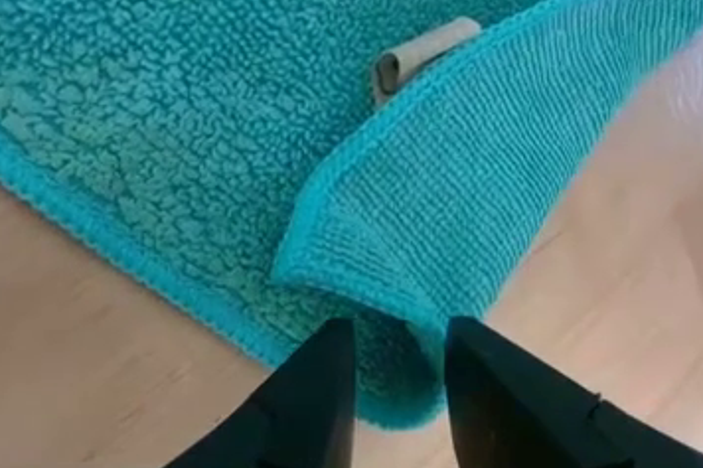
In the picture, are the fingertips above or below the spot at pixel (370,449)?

above

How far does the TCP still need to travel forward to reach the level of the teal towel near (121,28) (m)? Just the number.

0.017

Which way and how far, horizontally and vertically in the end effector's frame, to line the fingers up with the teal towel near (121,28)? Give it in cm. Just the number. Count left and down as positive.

[+4.6, -5.2]

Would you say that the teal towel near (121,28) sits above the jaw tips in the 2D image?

yes

